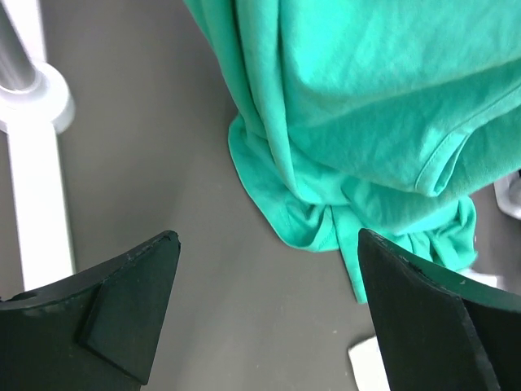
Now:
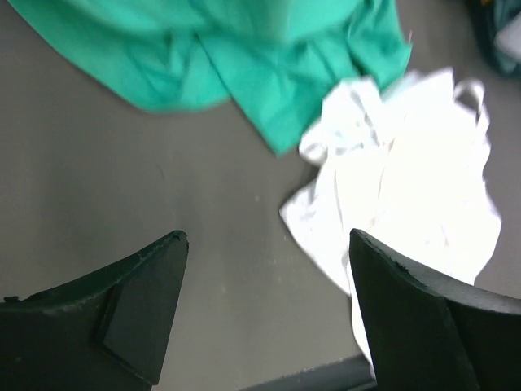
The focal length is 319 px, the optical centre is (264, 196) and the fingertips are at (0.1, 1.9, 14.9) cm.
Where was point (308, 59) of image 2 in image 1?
[403, 243]
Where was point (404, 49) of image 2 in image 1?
[474, 254]
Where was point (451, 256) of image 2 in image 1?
out of view
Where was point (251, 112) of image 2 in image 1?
[350, 266]
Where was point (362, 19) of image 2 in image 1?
[449, 230]
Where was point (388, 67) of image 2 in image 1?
[458, 263]
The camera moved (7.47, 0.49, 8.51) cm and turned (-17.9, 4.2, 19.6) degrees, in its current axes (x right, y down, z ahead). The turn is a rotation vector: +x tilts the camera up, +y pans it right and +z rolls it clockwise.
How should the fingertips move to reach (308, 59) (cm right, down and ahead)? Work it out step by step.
In image 1: (403, 243)
Lens distortion: small
Without the rotation = (403, 243) rotated by (17.9, -4.2, -19.6) degrees = (370, 99)
Parallax in x = 370 - 308 = 62 px
Pixels from centre = 370 - 264 = 106 px
Depth = (focal length × move right - pixels from centre × move ahead) / parallax = (319 × 7.47 - 106 × 8.51) / 62 = (2382.93 - 902.06) / 62 = 1480.87 / 62 = 23.9 cm
Right of the camera = (x - centre x) × depth / focal length = (308 - 264) × 23.9 / 319 = 3.3 cm
Down from the camera = (y - centre y) × depth / focal length = (59 - 196) × 23.9 / 319 = -10.3 cm
From the fingertips = (right, down, depth) - fingertips = (3.3, -10.3, 23.9) - (0.1, 1.9, 14.9) = (3.2, -12.2, 9.0) cm
Would the fingertips close on that exact spot? no
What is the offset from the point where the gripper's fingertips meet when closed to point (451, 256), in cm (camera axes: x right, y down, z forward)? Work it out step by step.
In image 1: out of view, so can't triangulate
Depth ≈ 31.3 cm
Right of the camera ≈ 18.5 cm
Down from the camera ≈ 6.0 cm
From the fingertips = (right, down, depth) - fingertips = (18.5, 6.0, 31.3) - (0.1, 1.9, 14.9) = (18.4, 4.1, 16.4) cm
Would the fingertips close on that exact spot? no
